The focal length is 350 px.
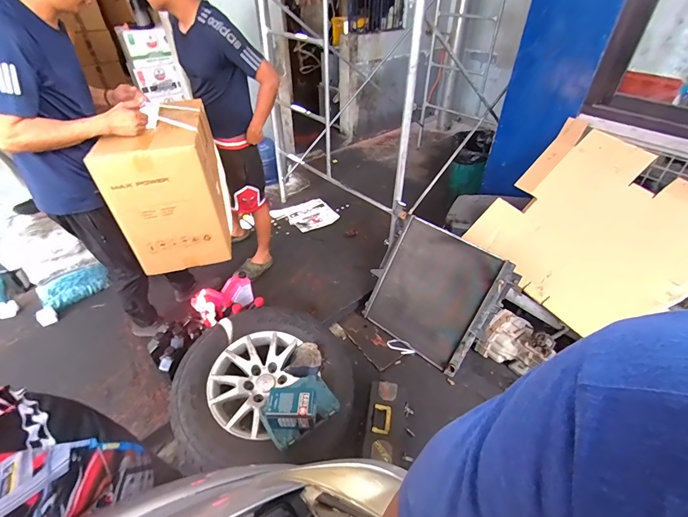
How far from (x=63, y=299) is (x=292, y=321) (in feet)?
4.66

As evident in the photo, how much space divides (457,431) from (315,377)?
1.25 meters

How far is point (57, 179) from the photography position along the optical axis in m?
1.17

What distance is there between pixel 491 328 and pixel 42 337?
2353mm

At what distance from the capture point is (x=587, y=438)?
15.7 cm

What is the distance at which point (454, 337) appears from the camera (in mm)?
1759

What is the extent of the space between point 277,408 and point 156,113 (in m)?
1.11

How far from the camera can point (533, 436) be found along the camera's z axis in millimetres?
180

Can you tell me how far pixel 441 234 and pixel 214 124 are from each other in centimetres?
124.0

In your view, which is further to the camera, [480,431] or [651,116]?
[651,116]

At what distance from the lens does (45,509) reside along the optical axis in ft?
1.51

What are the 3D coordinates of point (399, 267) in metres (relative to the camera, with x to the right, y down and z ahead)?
(0.299, 0.047, 1.889)

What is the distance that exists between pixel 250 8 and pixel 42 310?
7.245 ft

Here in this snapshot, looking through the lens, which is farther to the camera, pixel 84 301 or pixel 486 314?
pixel 84 301

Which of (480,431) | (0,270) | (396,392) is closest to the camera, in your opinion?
(480,431)

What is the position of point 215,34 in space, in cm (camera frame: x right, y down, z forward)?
(-49.8, -86.6, 134.7)

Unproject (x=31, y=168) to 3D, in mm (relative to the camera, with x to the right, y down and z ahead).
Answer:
(-1014, -291, 1129)

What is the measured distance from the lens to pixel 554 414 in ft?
0.57

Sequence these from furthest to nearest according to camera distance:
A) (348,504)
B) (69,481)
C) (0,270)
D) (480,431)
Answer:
(0,270), (69,481), (348,504), (480,431)

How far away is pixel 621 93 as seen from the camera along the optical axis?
62.88 inches

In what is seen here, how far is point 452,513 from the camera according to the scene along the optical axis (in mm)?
232

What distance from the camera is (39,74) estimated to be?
990 millimetres

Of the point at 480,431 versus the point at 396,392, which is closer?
the point at 480,431
